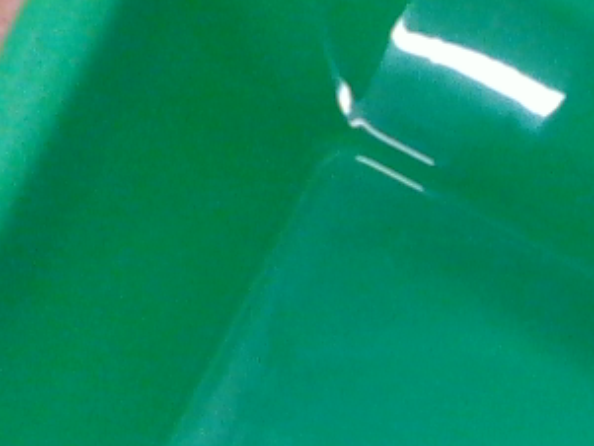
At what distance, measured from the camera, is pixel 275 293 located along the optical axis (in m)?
0.293

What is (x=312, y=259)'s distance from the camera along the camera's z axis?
292 mm

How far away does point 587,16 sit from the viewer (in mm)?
163

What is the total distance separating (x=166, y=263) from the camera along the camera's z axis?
234 millimetres

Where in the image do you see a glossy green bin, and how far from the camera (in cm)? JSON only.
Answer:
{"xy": [40, 297], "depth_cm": 19.0}

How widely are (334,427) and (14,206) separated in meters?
0.139

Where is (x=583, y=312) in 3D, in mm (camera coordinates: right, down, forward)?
(69, 21, 285)

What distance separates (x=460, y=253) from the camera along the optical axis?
0.289 metres

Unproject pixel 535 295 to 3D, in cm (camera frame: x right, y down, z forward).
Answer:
(5.7, 1.7, 28.7)

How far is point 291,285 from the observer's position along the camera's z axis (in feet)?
0.960

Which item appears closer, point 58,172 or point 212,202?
point 58,172

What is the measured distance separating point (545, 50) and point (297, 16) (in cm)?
4.9

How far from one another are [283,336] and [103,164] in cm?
11.4

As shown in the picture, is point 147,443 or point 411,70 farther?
point 147,443

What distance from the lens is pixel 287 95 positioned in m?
0.246

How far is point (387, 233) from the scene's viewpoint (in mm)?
290

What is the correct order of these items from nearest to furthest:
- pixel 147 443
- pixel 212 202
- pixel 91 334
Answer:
pixel 91 334, pixel 212 202, pixel 147 443

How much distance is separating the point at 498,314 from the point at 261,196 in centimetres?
6.5
